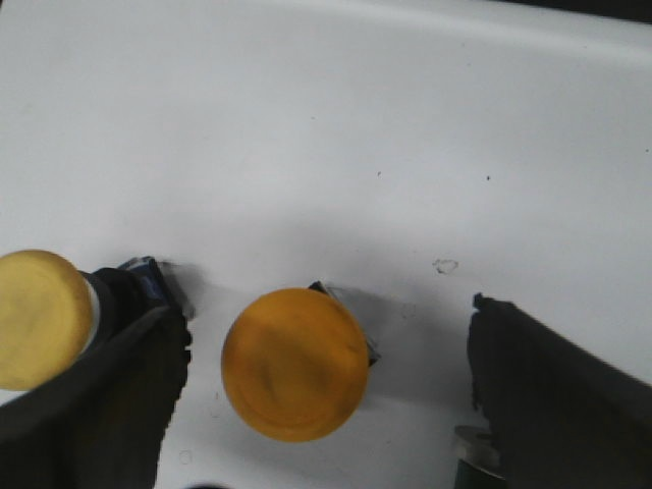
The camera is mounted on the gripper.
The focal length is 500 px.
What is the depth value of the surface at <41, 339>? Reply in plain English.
I'd say 13 centimeters.
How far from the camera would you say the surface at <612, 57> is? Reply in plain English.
21 centimeters.
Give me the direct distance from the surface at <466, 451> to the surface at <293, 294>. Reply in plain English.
Around 6 centimeters.
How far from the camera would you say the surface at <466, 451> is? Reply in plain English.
That's 13 centimeters.
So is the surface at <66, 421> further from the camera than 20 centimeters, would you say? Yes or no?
no
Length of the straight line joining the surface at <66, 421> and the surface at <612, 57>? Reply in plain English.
roughly 23 centimeters
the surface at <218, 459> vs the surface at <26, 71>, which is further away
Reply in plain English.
It's the surface at <26, 71>.
